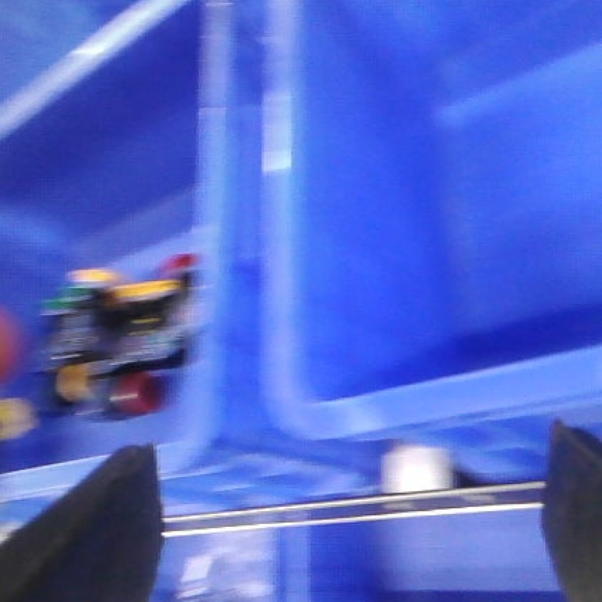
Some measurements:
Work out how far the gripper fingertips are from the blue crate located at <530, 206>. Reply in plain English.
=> Distance from the claw tips to the blue crate located at <530, 206> is estimated at 14.2 inches.
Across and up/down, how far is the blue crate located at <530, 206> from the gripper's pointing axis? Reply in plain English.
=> Aligning the claw with the blue crate located at <530, 206> in gripper coordinates takes 4.6 inches to the right and 1.2 inches down.
